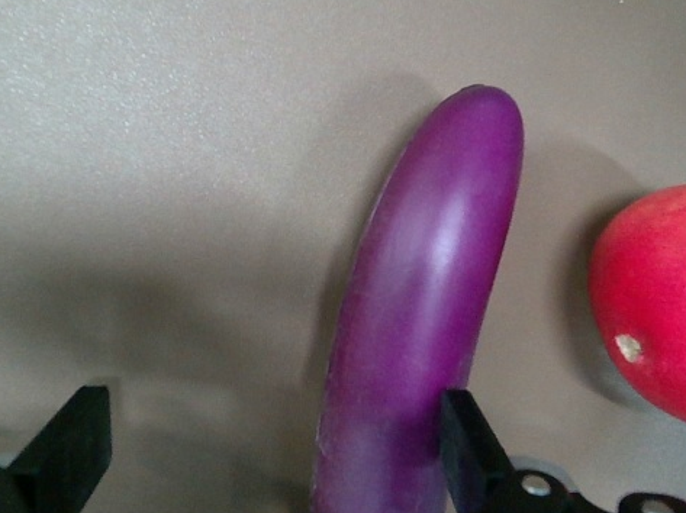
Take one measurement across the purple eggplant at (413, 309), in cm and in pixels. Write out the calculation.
True size: about 3.8 cm
Opposite edges: (345, 294), (481, 325)
Size in the image = sqrt((481 - 345)^2 + (325 - 294)^2) = 139 px
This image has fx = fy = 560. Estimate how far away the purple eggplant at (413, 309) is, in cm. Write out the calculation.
Depth = focal length * true size / size in the image = 560 * 3.8 / 139 = 15.3 cm
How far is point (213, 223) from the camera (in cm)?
16.3
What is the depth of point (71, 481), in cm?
12.7
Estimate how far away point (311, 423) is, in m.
0.173
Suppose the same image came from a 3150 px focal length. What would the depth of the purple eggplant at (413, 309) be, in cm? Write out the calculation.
Depth = focal length * true size / size in the image = 3150 * 3.8 / 139 = 86.1 cm
